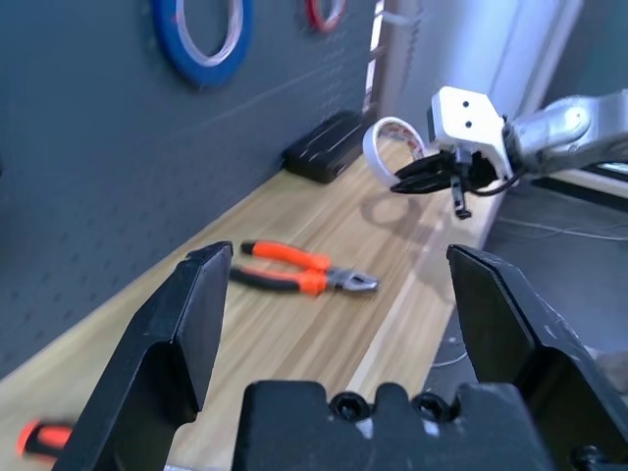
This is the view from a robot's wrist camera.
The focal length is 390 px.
Q: Is the separation between pixel (359, 214) and the camera under 30 centimetres?
A: no
Q: distance from camera to pixel (115, 142)? Roughly is fine. Don't use digits.
A: thirty-two centimetres
Q: Distance of pixel (111, 113) from the lens? Roughly is fine. Don't use digits.
A: thirty-one centimetres
Q: How far into the scene is pixel (595, 285), counting from the camera? Roughly is fine. Don't use digits.
A: one hundred twenty-seven centimetres
